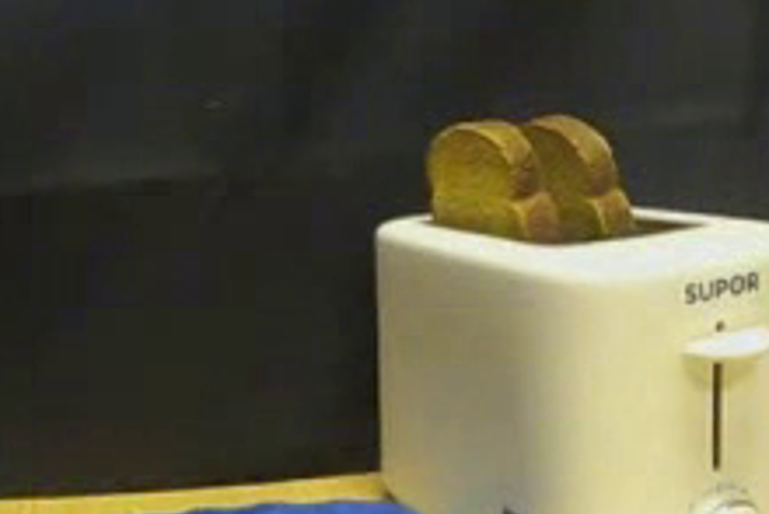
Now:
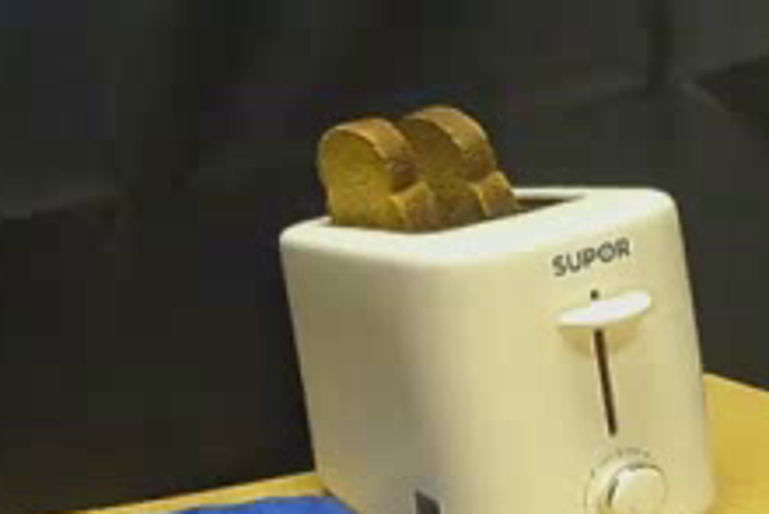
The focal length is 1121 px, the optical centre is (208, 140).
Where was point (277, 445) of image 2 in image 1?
[340, 444]
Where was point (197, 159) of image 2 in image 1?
[294, 143]
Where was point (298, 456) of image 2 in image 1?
[362, 457]
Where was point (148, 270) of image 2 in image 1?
[229, 253]
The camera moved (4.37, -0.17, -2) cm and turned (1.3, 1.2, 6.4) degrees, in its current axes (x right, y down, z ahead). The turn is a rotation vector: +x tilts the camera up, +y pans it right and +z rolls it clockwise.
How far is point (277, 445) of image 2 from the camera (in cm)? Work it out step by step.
Match in image 1: (340, 444)
Lens distortion: too large to triangulate
Estimated depth ≈ 66.7 cm
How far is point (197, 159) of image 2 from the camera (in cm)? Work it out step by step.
Match in image 1: (294, 143)
Lens distortion: small
Without the rotation = (294, 143) rotated by (-1.3, -1.2, -6.4) degrees = (272, 160)
Parallax in x = 272 - 197 = 75 px
Pixels from centre = 272 - 208 = 64 px
Depth = (focal length · move right - pixels from centre · move ahead) / parallax = (1121 · 4.37 - 64 · (-2)) / 75 = (4898.77 - (-128)) / 75 = 5026.77 / 75 = 67.0 cm
